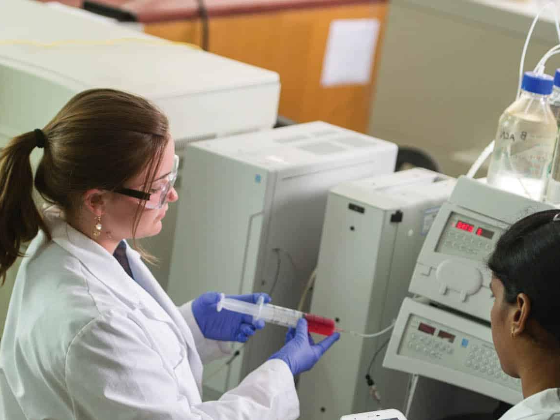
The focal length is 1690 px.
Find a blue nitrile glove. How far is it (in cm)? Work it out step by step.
Location: (225, 317)
Edges: (190, 310), (264, 321)
Apparent span = sqrt((264 - 190)^2 + (321 - 310)^2) = 75 px
Real span ≈ 12.1 cm
Distance = focal length * real span / apparent span = 1690 * 12.1 / 75 = 272.7 cm
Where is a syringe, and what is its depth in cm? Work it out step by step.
Location: (277, 314)
Edges: (218, 301), (334, 327)
Apparent span = sqrt((334 - 218)^2 + (327 - 301)^2) = 119 px
Real span ≈ 19.4 cm
Distance = focal length * real span / apparent span = 1690 * 19.4 / 119 = 275.5 cm
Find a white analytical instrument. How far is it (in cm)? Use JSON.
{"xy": [471, 296], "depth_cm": 269.5}
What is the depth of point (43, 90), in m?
2.907
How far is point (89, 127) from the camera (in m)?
2.390
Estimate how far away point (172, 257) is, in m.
3.021
